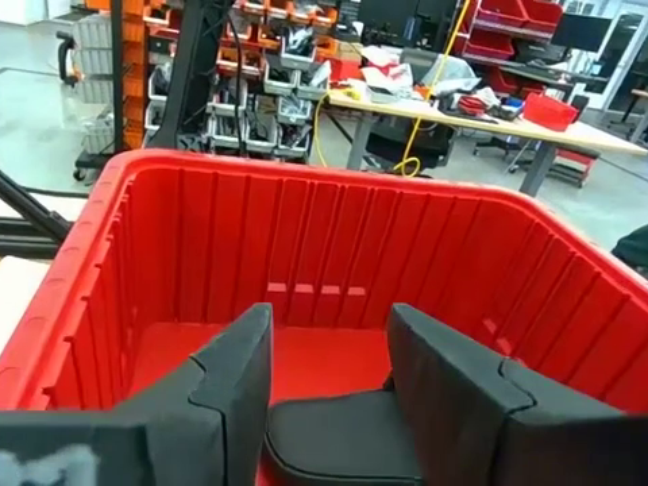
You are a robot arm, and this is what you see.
point (381,254) minus the black slide at (339,432) depth:
115 millimeters
3D distance between the black slide at (339,432) and point (398,442):
52 millimeters
point (359,359) distance from lens:
498 millimeters
measured depth of point (199,273):
453 millimeters
camera-to-point (465,116) distance:
2316 millimeters
